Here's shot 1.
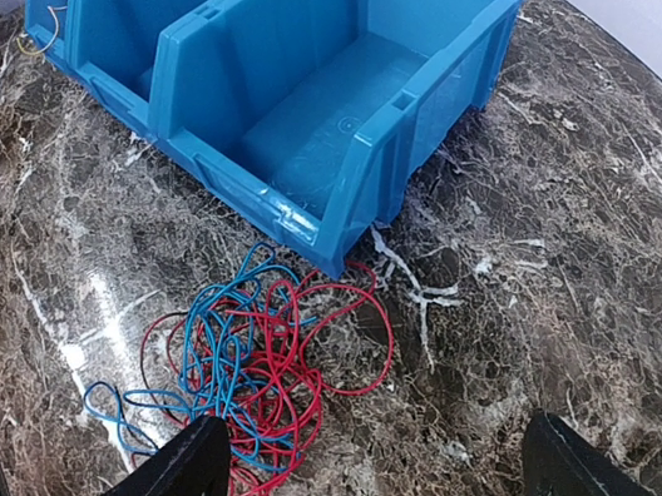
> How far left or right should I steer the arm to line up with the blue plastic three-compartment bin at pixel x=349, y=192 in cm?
left by 1.2
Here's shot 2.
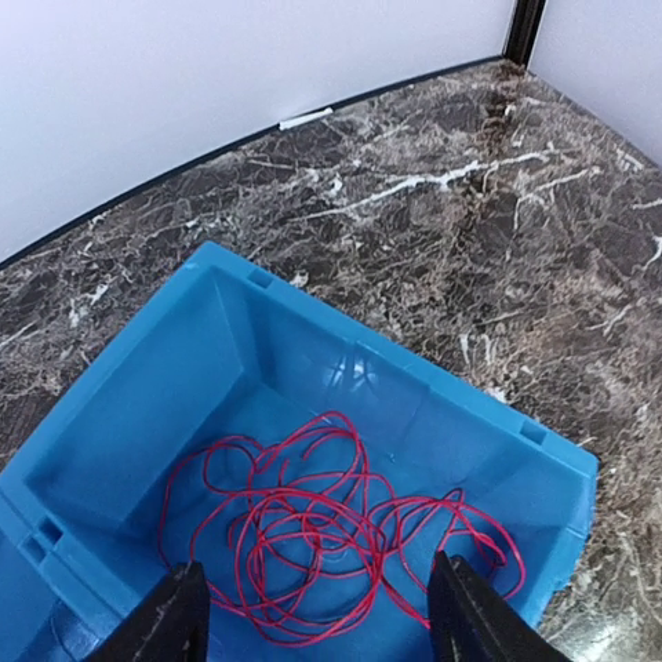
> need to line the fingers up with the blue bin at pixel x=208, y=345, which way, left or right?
left
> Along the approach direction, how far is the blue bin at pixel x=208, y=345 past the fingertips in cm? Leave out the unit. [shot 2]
16.4
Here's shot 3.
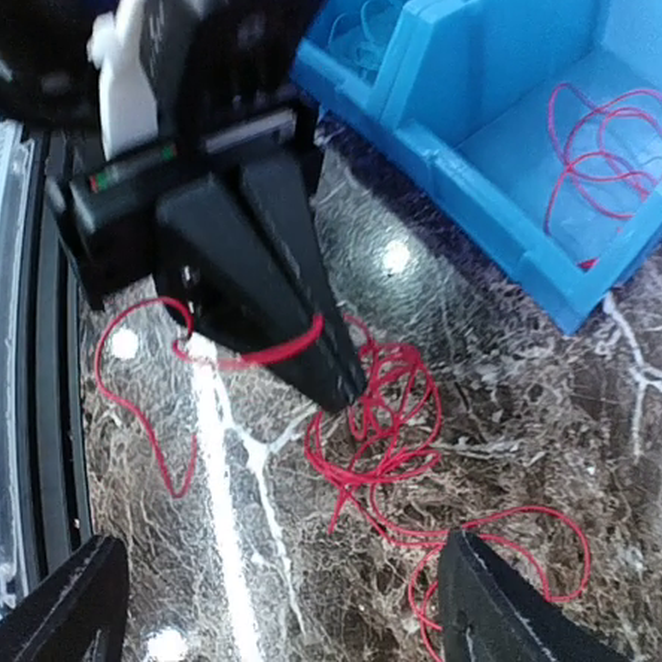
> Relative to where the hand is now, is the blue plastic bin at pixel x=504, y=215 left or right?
right
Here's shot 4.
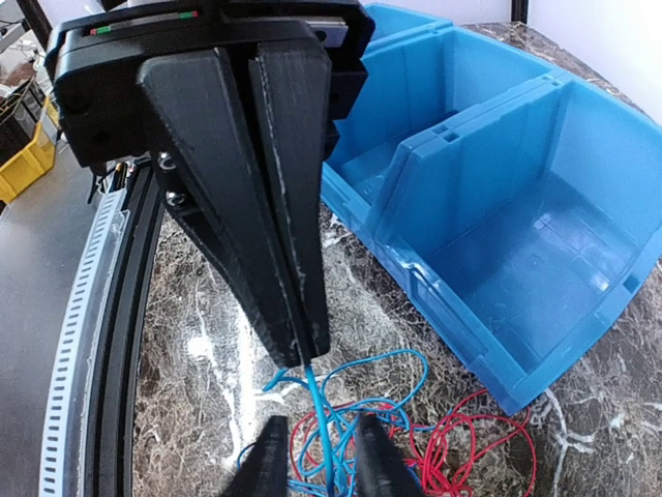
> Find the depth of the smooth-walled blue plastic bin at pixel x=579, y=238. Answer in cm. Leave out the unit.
26.3
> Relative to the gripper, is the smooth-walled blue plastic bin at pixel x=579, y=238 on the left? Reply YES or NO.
NO.
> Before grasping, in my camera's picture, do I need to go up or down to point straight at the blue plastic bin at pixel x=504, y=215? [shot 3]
up
